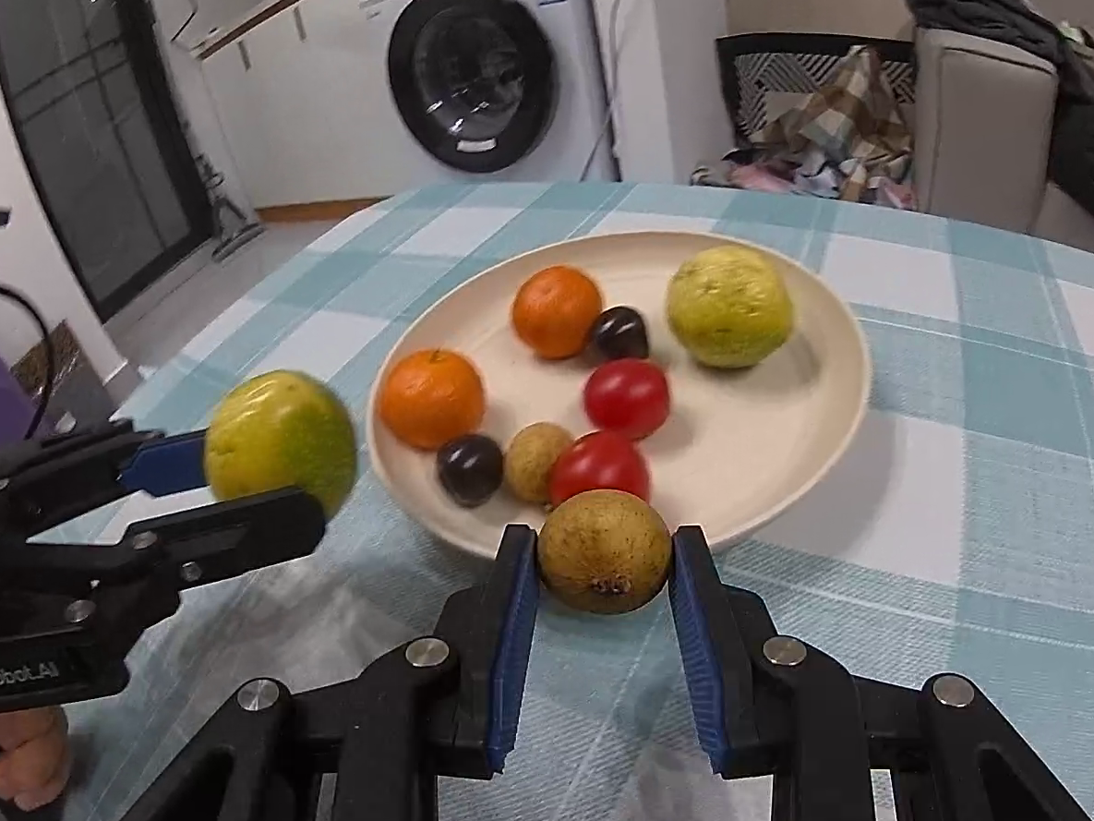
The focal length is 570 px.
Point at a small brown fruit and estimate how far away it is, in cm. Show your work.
Position in the image: (603, 546)
Endpoints: (604, 490), (604, 613)
Apparent size = 613 - 490 = 123 px
Physical size: about 2.6 cm
Depth = focal length * physical size / apparent size = 570 * 2.6 / 123 = 12.0 cm
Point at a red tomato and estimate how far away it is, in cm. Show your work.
Position in the image: (629, 400)
Endpoints: (583, 399), (669, 399)
Apparent size = 669 - 583 = 86 px
Physical size: about 3.2 cm
Depth = focal length * physical size / apparent size = 570 * 3.2 / 86 = 21.2 cm
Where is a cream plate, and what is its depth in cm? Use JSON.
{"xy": [747, 441], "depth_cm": 21.3}
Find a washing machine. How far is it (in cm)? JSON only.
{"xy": [480, 17], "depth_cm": 104.4}
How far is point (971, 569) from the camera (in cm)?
15.6
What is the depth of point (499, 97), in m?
1.306
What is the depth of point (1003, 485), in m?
0.177
